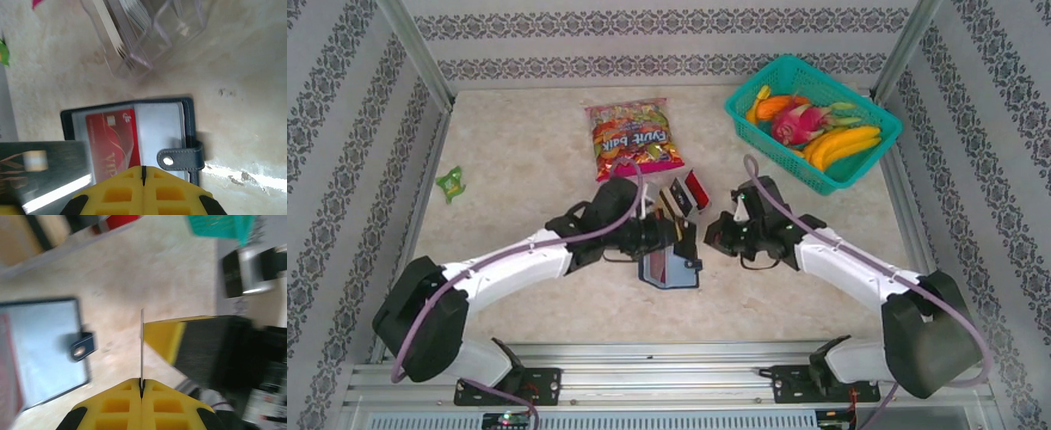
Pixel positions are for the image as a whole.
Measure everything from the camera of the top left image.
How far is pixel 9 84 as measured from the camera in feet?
1.822

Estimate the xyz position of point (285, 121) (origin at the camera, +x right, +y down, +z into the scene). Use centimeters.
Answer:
(9.8, 0.8, 12.1)

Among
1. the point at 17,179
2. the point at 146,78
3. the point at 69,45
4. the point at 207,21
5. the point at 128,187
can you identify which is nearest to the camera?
the point at 128,187

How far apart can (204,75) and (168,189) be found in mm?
110

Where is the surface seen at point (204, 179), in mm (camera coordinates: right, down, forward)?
(59, 67, 168)

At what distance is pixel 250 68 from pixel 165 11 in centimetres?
9.3

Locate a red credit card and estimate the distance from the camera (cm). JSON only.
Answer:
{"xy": [114, 139], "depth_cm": 20.2}

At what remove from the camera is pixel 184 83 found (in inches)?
6.53

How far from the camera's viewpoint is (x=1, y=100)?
597mm

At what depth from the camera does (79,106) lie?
0.973ft

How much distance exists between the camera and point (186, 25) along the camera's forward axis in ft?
0.510

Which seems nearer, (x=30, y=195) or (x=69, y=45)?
(x=30, y=195)

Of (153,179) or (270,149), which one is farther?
(270,149)

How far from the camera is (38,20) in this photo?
0.347m

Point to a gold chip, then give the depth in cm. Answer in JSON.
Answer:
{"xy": [35, 161], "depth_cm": 9.5}

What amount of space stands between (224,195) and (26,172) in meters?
0.156

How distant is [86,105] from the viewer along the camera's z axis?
0.281 metres

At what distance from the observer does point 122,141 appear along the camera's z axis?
205 millimetres

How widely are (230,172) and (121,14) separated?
0.524ft
